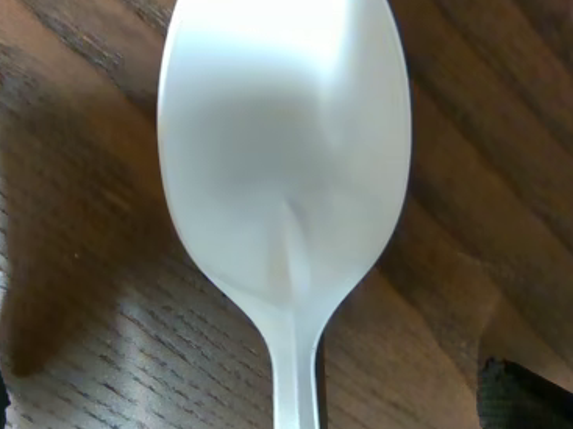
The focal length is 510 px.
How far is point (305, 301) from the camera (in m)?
0.087
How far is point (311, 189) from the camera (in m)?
0.081
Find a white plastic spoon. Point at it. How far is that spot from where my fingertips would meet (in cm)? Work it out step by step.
Where the fingertips would meet: pixel (230, 389), depth ≈ 9.5 cm
White plastic spoon: pixel (289, 131), depth ≈ 7.8 cm
Ahead = object depth - fingertip depth = 7.8 - 9.5 = -1.7 cm
Right of the fingertips ≈ 0.9 cm
Down from the fingertips ≈ -4.6 cm
Total distance = √(ahead² + right² + down²) = √((-1.7)² + 0.9² + (-4.6)²) = 5.0 cm
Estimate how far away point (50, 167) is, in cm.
8.8
